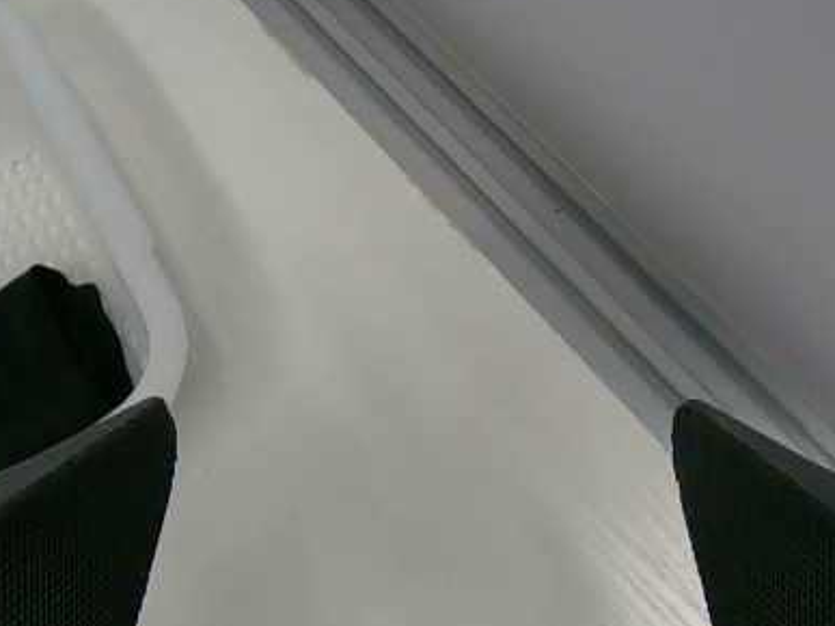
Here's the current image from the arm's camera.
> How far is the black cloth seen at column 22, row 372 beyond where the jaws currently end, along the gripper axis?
Along where the gripper points, the separation between its tips and the black cloth seen at column 22, row 372 is 0.149 m.
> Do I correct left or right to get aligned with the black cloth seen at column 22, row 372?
The black cloth seen at column 22, row 372 is positioned to the gripper's left.
